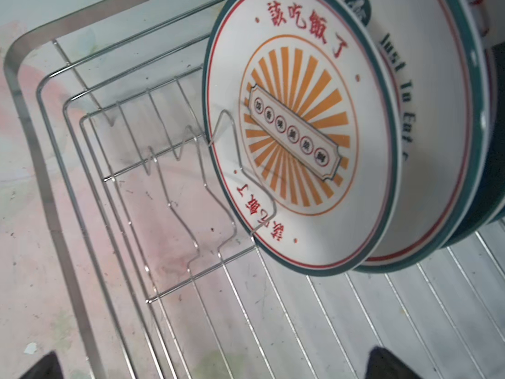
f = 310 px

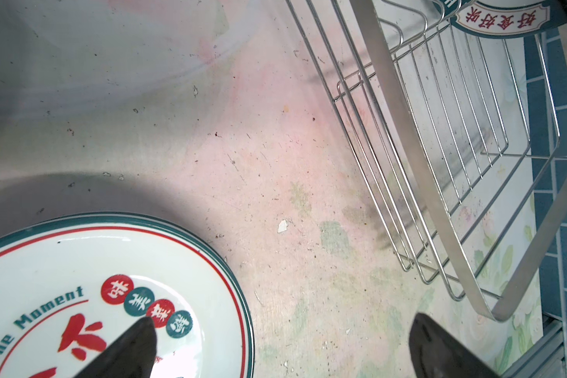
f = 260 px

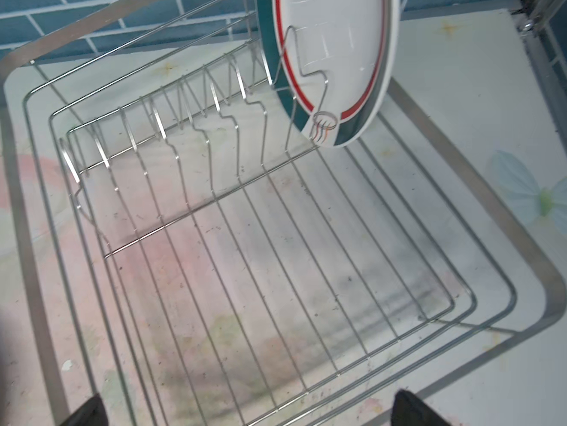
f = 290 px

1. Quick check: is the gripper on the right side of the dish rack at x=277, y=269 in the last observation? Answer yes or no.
No.
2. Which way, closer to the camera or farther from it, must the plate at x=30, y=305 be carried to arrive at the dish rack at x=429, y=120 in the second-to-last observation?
farther
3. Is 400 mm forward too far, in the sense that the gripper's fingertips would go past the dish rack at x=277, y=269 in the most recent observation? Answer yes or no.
Yes.
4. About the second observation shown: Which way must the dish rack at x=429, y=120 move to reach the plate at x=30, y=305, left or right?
left
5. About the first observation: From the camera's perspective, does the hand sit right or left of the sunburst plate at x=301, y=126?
left
